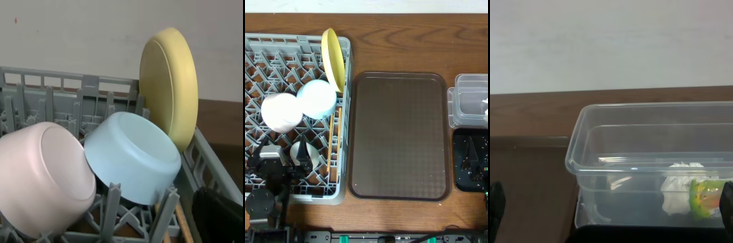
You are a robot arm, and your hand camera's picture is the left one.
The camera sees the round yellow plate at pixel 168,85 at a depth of 27.7cm.
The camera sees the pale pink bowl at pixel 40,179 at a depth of 16.9cm.
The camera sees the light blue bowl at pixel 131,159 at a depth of 21.8cm.
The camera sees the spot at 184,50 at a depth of 26.4cm.
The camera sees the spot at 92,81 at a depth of 42.4cm.
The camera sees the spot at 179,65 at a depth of 26.0cm.
